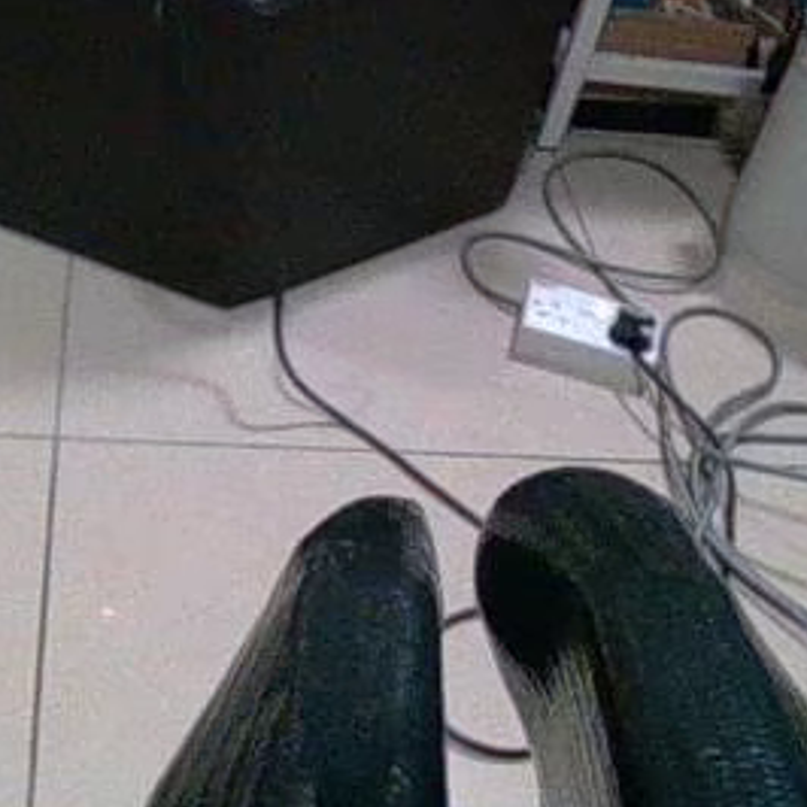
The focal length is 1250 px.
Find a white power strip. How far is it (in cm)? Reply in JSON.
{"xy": [568, 326], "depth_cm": 118.6}
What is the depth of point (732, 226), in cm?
139.8
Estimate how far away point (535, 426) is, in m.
1.133
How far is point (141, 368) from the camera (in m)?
1.083
